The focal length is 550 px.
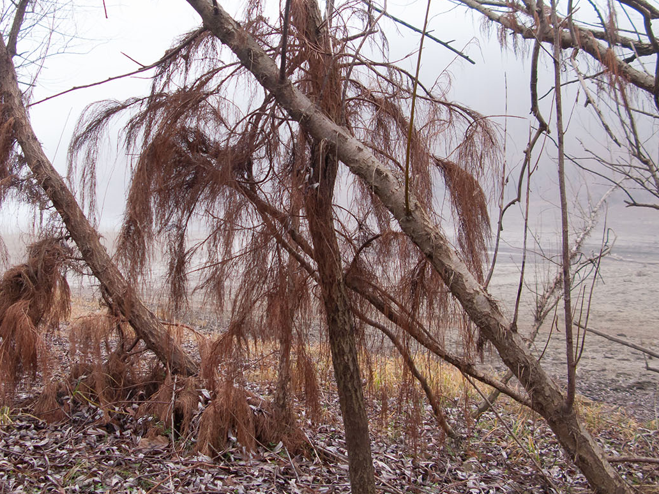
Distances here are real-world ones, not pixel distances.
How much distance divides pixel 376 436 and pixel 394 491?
0.77 meters

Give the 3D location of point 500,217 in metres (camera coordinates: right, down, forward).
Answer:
(0.44, -0.08, 1.41)

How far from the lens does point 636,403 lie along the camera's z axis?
3.65 metres

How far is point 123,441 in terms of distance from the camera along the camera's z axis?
2.56 metres

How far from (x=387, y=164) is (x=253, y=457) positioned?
151cm

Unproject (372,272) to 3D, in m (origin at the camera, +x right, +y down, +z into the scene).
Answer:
(0.16, 0.09, 2.02)

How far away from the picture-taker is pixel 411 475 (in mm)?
2498

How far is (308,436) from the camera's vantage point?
2.71m

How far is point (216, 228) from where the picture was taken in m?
1.95

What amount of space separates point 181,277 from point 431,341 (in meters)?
1.04

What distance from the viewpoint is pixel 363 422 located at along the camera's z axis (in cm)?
186

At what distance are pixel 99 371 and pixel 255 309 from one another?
133cm

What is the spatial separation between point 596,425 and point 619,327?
1.16 m

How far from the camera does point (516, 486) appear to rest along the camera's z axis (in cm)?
259

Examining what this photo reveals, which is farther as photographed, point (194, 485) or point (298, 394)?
point (298, 394)

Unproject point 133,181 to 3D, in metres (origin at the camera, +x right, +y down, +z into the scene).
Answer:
(-0.71, -0.24, 1.92)

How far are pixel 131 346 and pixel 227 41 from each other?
2.06 metres

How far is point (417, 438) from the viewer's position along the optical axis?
7.72 feet

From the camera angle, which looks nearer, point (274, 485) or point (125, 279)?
point (274, 485)

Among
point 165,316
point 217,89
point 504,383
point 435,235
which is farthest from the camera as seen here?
point 165,316

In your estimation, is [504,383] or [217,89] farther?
[504,383]

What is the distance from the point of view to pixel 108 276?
2.93m

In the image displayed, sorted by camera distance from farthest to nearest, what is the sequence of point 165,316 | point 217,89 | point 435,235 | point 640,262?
point 640,262 > point 165,316 > point 217,89 > point 435,235
